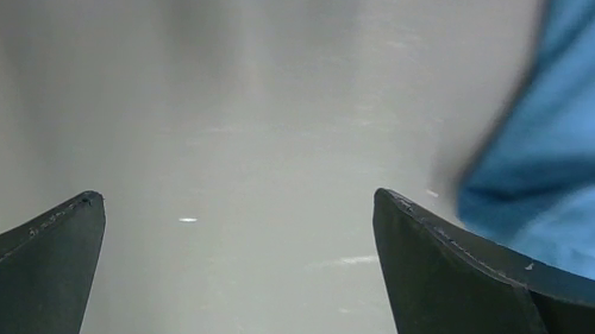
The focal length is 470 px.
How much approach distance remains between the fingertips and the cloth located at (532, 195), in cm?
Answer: 4.4 centimeters from the fingertips.
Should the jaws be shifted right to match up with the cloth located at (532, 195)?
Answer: yes
